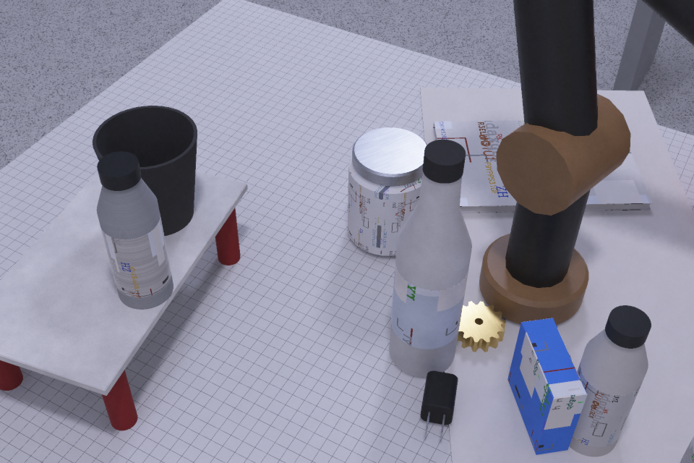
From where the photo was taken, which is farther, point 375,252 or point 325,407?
point 375,252

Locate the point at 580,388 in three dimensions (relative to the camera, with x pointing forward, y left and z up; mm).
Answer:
(658, -179, -120)

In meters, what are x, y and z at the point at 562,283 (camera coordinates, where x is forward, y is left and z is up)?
(0.797, -0.199, -0.048)

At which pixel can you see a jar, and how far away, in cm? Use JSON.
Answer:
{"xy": [383, 187], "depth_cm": 80.6}

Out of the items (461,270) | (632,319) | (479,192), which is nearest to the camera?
(632,319)

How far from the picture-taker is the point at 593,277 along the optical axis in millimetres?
851

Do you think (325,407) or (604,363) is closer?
(604,363)

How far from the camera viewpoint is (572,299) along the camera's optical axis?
2.581 ft

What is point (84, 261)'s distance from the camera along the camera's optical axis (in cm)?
74.8

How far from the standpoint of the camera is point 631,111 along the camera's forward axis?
1050 mm

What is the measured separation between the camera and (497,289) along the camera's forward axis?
795 mm

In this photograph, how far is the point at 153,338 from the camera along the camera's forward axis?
0.792 metres

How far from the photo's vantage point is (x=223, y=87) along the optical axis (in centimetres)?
107.9

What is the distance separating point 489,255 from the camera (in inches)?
32.34

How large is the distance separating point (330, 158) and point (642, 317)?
1.480ft

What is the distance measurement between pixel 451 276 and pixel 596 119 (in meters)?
0.172

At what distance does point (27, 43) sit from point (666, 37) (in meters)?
2.136

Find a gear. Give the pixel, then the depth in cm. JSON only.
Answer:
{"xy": [481, 327], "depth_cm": 78.5}

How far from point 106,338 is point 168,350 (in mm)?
102
